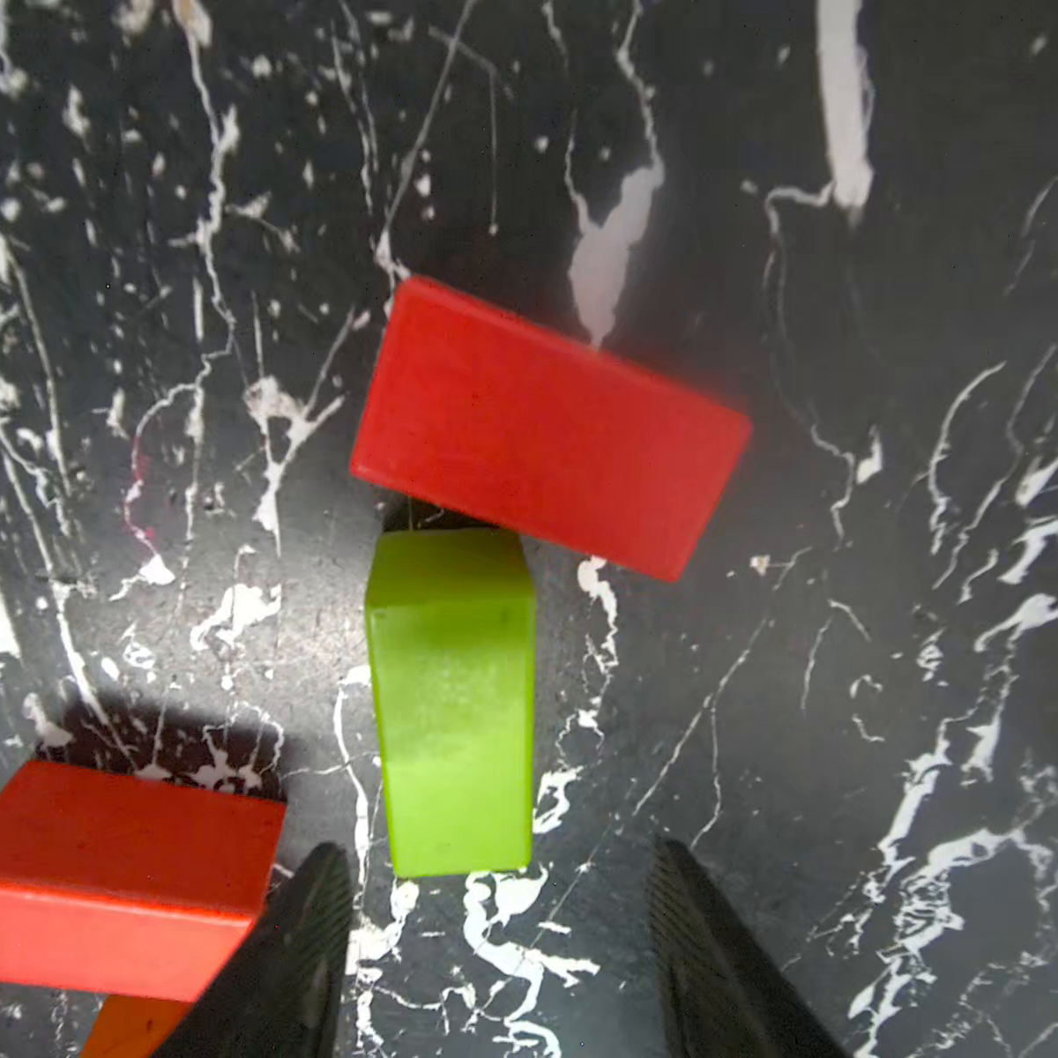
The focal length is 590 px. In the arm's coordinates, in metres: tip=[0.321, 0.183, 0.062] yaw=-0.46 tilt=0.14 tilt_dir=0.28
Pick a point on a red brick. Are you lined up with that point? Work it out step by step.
Red brick: at (547, 432)
Where the gripper would land: (502, 778)
Error right in the picture ~ 0.007 m
Error up in the picture ~ 0.063 m
Picture right, in the arm's axes = (cos(yaw), sin(yaw)) = (cos(-0.46), sin(-0.46)) = (0.896, -0.444)
Picture up, in the arm's axes = (-sin(yaw), cos(yaw)) = (0.444, 0.896)
Move = error right * picture right + error up * picture up = 0.007 * (0.896, -0.444) + 0.063 * (0.444, 0.896) = (0.034, 0.053) m
Target = tip + move = (0.321, 0.183) + (0.034, 0.053) = (0.355, 0.236) m
Length of the move = sqrt(0.034**2 + 0.053**2) = 0.063 m
Lined up (within 0.02 m)? 0.063 >= 0.02, so no
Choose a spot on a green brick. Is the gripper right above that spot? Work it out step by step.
Green brick: at (457, 707)
Where the gripper would land: (502, 778)
Error right in the picture ~ -0.008 m
Error up in the picture ~ 0.016 m
Picture right, in the arm's axes = (cos(yaw), sin(yaw)) = (cos(-0.46), sin(-0.46)) = (0.896, -0.444)
Picture up, in the arm's axes = (-sin(yaw), cos(yaw)) = (0.444, 0.896)
Move = error right * picture right + error up * picture up = -0.008 * (0.896, -0.444) + 0.016 * (0.444, 0.896) = (0.000, 0.018) m
Target = tip + move = (0.321, 0.183) + (0.000, 0.018) = (0.321, 0.201) m
Length of the move = sqrt(0.000**2 + 0.018**2) = 0.018 m
Lined up (within 0.02 m)? 0.018 < 0.02, so yes
